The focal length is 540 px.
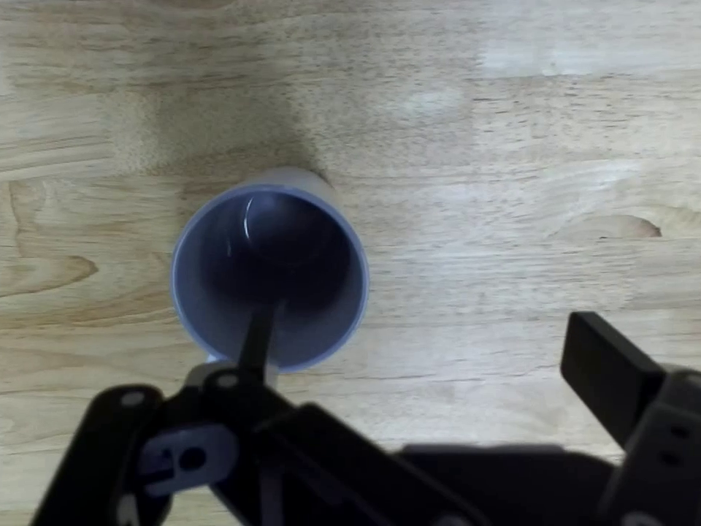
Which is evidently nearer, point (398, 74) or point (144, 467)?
point (144, 467)

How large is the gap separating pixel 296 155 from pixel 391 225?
0.250 ft

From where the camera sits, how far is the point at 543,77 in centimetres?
32.9

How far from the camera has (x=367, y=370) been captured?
1.249 ft

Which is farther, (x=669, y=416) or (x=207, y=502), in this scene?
(x=207, y=502)

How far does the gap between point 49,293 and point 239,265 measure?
0.143 m

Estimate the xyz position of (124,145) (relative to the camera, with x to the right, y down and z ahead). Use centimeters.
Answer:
(-14.1, -7.4, 32.8)

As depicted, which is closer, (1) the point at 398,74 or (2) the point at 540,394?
(1) the point at 398,74

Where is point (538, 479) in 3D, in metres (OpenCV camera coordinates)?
(0.031, 0.036, 0.091)

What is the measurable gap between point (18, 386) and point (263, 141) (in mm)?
251

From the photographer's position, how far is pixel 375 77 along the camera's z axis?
0.324 metres

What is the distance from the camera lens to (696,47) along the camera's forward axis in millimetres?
328

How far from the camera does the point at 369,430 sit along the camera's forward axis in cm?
39.6

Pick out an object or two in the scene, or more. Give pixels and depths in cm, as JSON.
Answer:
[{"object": "mug", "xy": [284, 249], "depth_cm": 34.7}]

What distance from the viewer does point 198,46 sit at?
31.4 centimetres

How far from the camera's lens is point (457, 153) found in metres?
0.339

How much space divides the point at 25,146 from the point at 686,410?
0.360 metres

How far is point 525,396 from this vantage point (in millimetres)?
392
